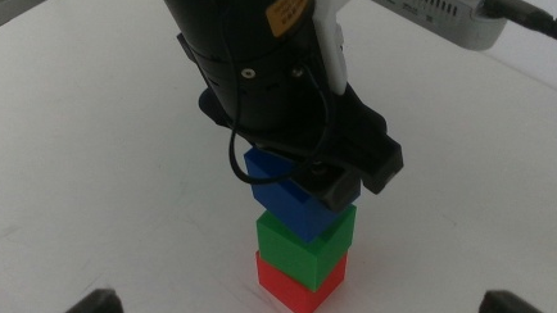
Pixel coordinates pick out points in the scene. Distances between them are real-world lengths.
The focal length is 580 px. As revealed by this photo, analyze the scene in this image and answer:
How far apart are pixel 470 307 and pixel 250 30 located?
0.339 m

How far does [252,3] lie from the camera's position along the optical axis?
0.209 m

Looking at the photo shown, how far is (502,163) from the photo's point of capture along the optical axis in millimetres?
551

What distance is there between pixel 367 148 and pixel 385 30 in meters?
0.437

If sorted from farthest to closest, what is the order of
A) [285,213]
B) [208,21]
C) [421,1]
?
[285,213] > [421,1] > [208,21]

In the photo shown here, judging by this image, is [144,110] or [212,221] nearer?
[212,221]

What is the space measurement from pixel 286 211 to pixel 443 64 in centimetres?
35.5

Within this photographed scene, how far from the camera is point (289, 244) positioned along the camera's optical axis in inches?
15.09

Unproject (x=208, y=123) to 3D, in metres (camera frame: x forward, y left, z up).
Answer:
(0.585, 0.071, 0.033)

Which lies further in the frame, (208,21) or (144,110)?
(144,110)

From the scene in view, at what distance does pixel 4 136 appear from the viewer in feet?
1.904

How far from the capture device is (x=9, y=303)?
1.539 ft

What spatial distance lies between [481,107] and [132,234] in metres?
0.365

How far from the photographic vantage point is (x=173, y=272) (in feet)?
1.587

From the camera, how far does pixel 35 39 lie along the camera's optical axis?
670mm

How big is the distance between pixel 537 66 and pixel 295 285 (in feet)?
1.235

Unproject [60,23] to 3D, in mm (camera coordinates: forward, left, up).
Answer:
(685, 255, 155)

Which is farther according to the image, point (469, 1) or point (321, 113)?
point (321, 113)

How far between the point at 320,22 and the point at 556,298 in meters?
0.354

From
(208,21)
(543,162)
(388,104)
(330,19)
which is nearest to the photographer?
(208,21)

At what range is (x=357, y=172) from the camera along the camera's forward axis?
0.875 feet

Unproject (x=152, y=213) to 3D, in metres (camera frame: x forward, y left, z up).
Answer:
(0.520, 0.114, -0.051)

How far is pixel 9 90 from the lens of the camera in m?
0.620
